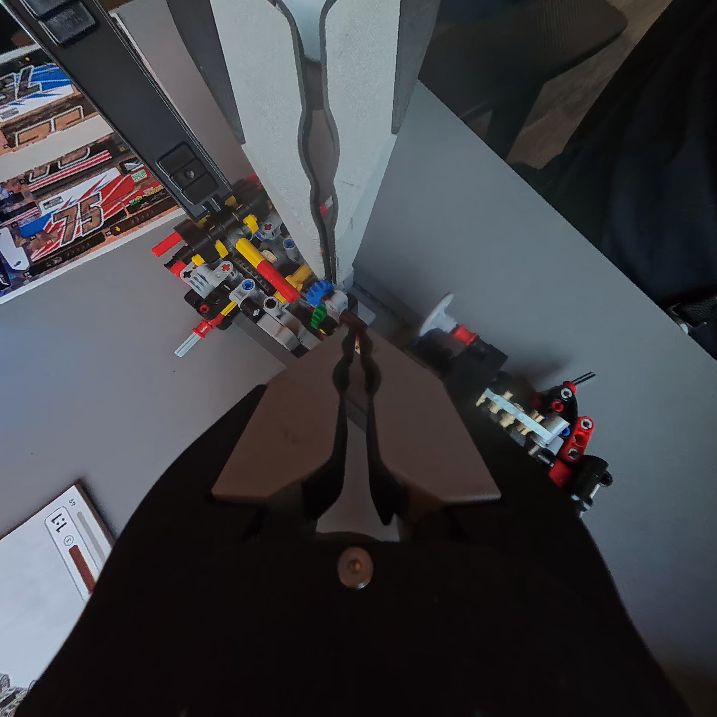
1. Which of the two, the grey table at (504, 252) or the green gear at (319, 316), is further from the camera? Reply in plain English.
My answer is the grey table.
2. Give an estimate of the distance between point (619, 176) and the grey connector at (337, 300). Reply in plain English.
Looks like 9.7 inches.
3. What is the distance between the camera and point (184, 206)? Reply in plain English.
About 5.2 inches.
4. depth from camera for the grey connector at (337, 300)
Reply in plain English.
About 5.6 inches from the camera.
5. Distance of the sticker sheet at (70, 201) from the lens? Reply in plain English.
The depth is 7.9 inches.
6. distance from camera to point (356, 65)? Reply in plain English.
The depth is 3.8 inches.
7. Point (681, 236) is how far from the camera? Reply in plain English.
About 7.6 inches from the camera.
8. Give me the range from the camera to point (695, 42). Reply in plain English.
Estimated at 7.6 inches.
